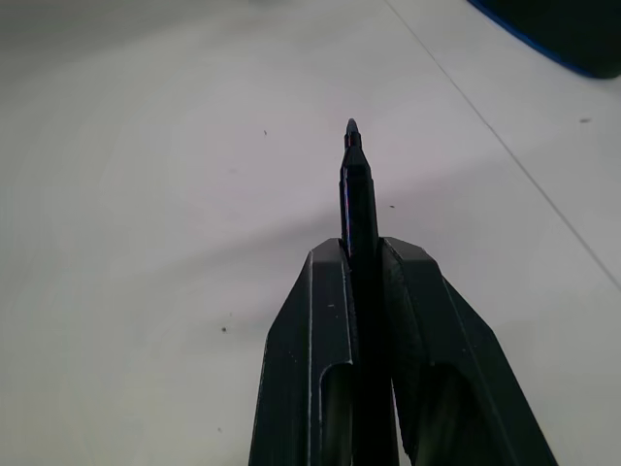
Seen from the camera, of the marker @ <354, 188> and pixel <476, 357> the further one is the marker @ <354, 188>.
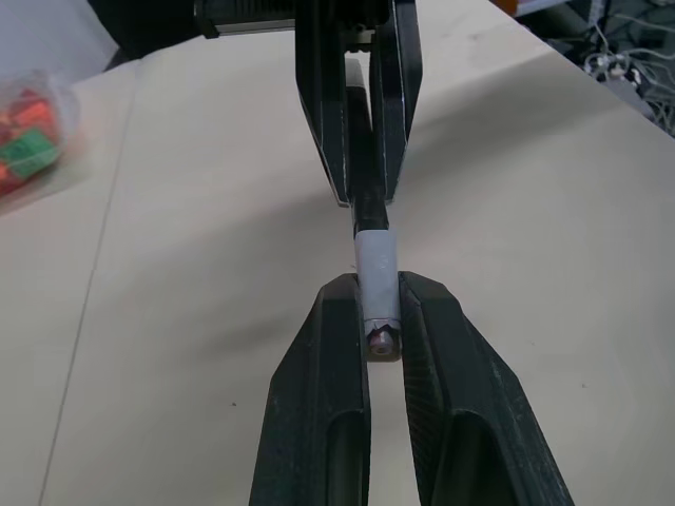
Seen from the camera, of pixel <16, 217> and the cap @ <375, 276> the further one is pixel <16, 217>.
